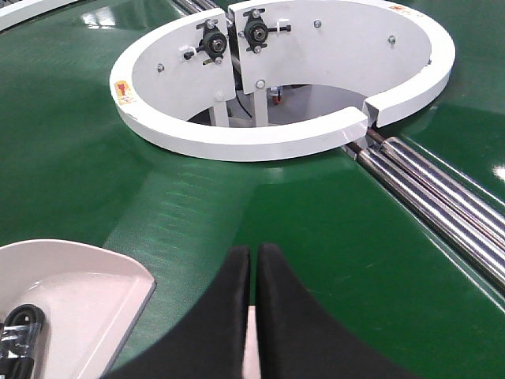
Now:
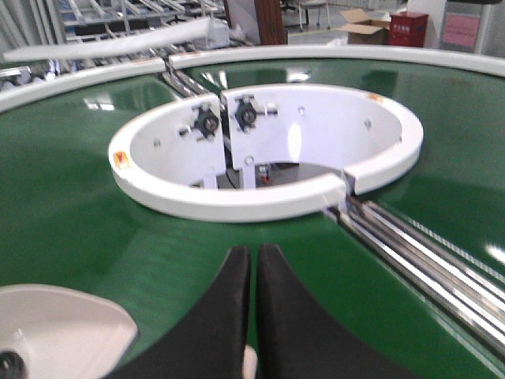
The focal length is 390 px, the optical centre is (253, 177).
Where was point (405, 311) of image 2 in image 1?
[426, 259]
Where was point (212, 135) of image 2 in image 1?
[220, 57]
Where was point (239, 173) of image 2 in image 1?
[250, 96]
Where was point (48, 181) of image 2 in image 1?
[50, 115]
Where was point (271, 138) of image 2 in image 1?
[284, 58]
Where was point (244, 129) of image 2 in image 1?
[254, 49]
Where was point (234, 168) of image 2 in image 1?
[245, 92]
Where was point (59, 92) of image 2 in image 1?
[52, 9]
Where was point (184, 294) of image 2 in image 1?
[198, 241]
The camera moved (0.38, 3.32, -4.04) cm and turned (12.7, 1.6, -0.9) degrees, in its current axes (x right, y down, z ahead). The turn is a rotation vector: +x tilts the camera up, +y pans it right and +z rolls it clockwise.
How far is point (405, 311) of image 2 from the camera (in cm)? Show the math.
In image 1: (426, 259)
Lens distortion: small
Corrected for the turn = (426, 259) rotated by (-12.7, -1.6, 0.9) degrees = (424, 357)
Parallax in y = 357 - 311 = 46 px
Pixels from centre = 357 - 177 = 180 px
Depth = (focal length * move down - pixels from centre * move ahead) / parallax = (390 * 3.32 - 180 * (-4.04)) / 46 = (1294.8 - (-727.2)) / 46 = 2022 / 46 = 44.0 cm
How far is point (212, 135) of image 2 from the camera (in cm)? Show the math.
In image 1: (220, 57)
Lens distortion: small
Corrected for the turn = (220, 57) rotated by (-12.7, -1.6, 0.9) degrees = (212, 146)
Parallax in y = 146 - 135 = 11 px
Pixels from centre = 146 - 177 = -31 px
Depth = (focal length * move down - pixels from centre * move ahead) / parallax = (390 * 3.32 - (-31) * (-4.04)) / 11 = (1294.8 - 125.24) / 11 = 1169.56 / 11 = 106.3 cm
